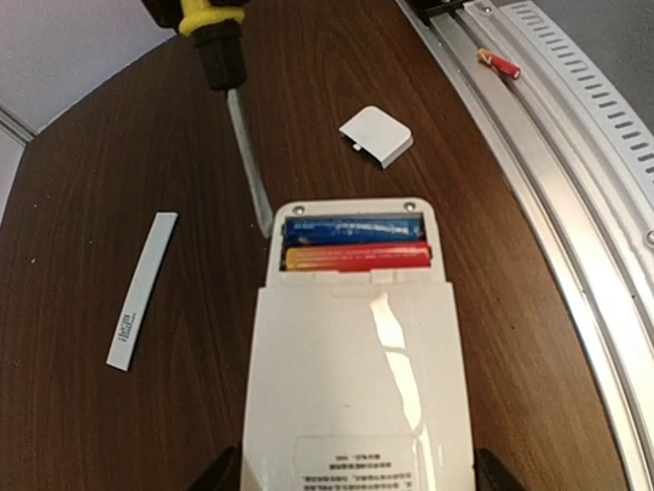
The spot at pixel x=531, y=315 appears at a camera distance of 0.222 m.
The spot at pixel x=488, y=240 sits 0.252 m from the camera.
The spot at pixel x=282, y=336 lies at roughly 0.102 m from the camera.
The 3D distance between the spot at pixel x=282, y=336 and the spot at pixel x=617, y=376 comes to 0.205 m.
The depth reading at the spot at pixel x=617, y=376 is 0.186 m.
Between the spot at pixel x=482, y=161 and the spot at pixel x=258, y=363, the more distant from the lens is the spot at pixel x=482, y=161.
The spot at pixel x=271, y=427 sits 0.089 m from the camera.
